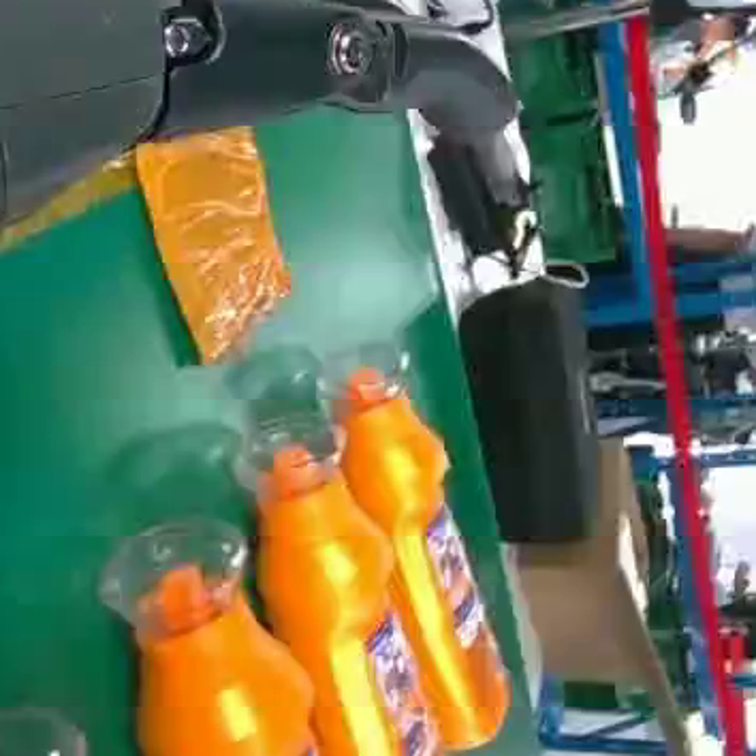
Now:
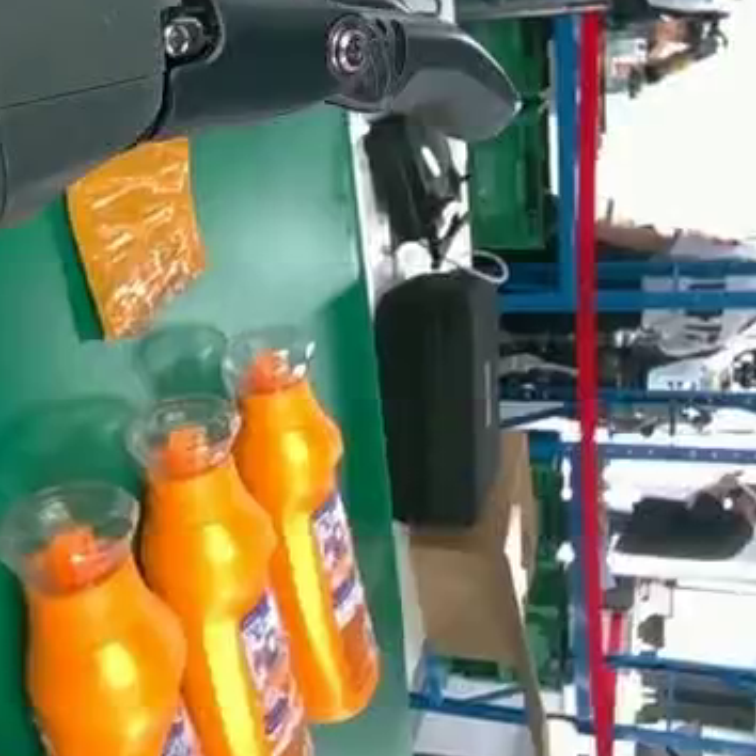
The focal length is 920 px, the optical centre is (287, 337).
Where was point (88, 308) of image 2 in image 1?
[183, 335]
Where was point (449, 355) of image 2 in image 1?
[539, 362]
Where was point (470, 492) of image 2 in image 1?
[576, 502]
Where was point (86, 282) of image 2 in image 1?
[179, 309]
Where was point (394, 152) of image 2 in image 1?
[460, 167]
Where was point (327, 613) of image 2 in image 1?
[450, 634]
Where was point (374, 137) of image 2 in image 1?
[440, 154]
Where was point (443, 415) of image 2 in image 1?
[539, 426]
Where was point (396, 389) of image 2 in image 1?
[487, 405]
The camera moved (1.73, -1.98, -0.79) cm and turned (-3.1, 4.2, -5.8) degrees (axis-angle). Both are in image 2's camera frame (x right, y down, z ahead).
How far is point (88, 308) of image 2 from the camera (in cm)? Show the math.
Match in image 1: (183, 335)
Lens distortion: small
With the camera's turn undone = (183, 335) rotated by (3.1, -4.2, 5.8) degrees = (117, 271)
Disparity in y = 271 - 308 = -37 px
Pixels from centre = 271 - 337 = -66 px
Depth = (focal length * move down - pixels from centre * move ahead) / disparity = (920 * (-1.98) - (-66) * (-0.79)) / (-37) = (-1821.6 - 52.14) / (-37) = -1873.74 / (-37) = 50.6 cm
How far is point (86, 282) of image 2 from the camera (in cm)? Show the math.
Match in image 1: (179, 309)
Lens distortion: small
With the camera's turn undone = (179, 309) rotated by (3.1, -4.2, 5.8) degrees = (116, 244)
Disparity in y = 244 - 282 = -38 px
Pixels from centre = 244 - 337 = -93 px
Depth = (focal length * move down - pixels from centre * move ahead) / disparity = (920 * (-1.98) - (-93) * (-0.79)) / (-38) = (-1821.6 - 73.47) / (-38) = -1895.07 / (-38) = 49.9 cm
